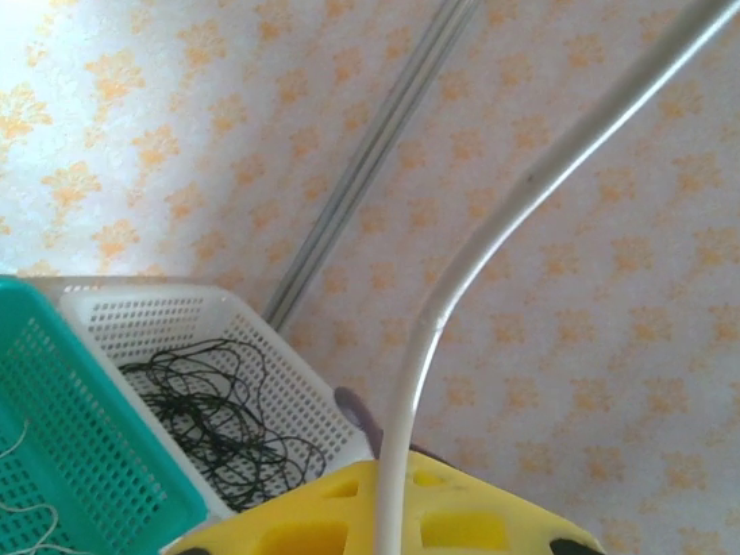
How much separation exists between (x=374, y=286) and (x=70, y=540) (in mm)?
536

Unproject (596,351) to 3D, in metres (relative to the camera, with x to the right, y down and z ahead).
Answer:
(0.304, 0.100, 0.701)

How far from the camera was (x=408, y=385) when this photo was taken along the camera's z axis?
69 millimetres

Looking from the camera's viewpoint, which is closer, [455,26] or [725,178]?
[725,178]

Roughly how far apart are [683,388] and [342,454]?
43.9cm

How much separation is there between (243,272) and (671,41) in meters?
0.836

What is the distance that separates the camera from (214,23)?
556 mm

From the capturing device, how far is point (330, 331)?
0.926 metres

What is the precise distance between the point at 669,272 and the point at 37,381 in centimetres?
73.1

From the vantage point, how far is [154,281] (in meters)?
0.727

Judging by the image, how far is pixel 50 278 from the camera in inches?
23.94

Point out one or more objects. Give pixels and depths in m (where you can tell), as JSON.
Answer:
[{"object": "thin white string", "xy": [15, 509]}, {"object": "cream-white cable", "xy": [428, 351]}, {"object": "teal basket", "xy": [43, 419], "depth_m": 0.531}]

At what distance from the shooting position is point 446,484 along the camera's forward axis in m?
0.077

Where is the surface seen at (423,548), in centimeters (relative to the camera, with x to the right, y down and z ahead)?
(0.6, 3.2, 6.1)

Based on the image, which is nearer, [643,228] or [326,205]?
[643,228]

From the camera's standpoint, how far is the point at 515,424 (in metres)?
0.757

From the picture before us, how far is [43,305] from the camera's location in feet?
1.820

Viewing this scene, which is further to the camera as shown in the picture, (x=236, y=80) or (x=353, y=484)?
(x=236, y=80)
